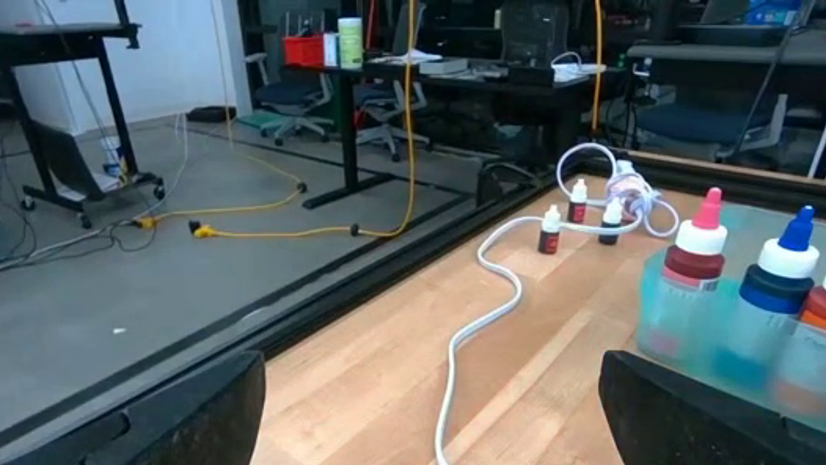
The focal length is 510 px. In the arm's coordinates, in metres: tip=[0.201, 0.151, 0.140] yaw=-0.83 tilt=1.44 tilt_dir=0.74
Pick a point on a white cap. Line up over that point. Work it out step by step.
White cap: at (789, 264)
Where the gripper would land: below the image
Gap right in the image: about 0.227 m
Gap up in the image: about 0.184 m
Image right, in the arm's axes = (cos(yaw), sin(yaw)) = (cos(-0.83), sin(-0.83)) = (0.675, -0.738)
Image up, in the arm's axes = (-sin(yaw), cos(yaw)) = (0.738, 0.675)
Move = gap right * image right + gap up * image up = 0.227 * (0.675, -0.738) + 0.184 * (0.738, 0.675) = (0.289, -0.043) m
Goal = tip + move = (0.201, 0.151) + (0.289, -0.043) = (0.490, 0.108) m
Length of the move = sqrt(0.289^2 + (-0.043)^2) = 0.292 m
Lined up before the move (within 0.02 m)? 0.292 >= 0.02, so no
